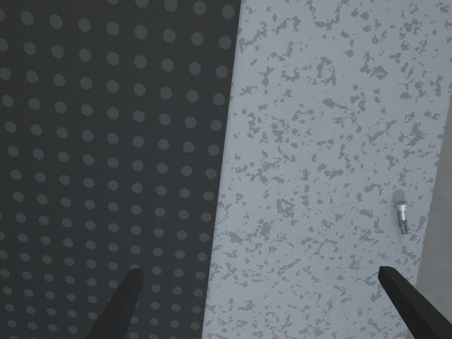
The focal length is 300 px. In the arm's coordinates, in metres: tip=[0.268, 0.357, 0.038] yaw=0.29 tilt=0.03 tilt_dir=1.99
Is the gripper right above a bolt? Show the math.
Bolt: at (402, 215)
Spot straight below the gripper: (246, 177)
Error right in the picture ≈ 0.096 m
Error up in the picture ≈ -0.024 m
Picture right, in the arm's axes = (cos(yaw), sin(yaw)) = (cos(0.29), sin(0.29)) = (0.958, 0.286)
Picture up, in the arm's axes = (-sin(yaw), cos(yaw)) = (-0.286, 0.958)
Move = error right × picture right + error up × picture up = 0.096 × (0.958, 0.286) + (-0.024) × (-0.286, 0.958) = (0.099, 0.004) m
New position = tip + move = (0.268, 0.357) + (0.099, 0.004) = (0.367, 0.361) m
Length of the move = √(0.099² + 0.004²) = 0.099 m
Lined up (within 0.02 m)? 0.099 ≥ 0.02, so no
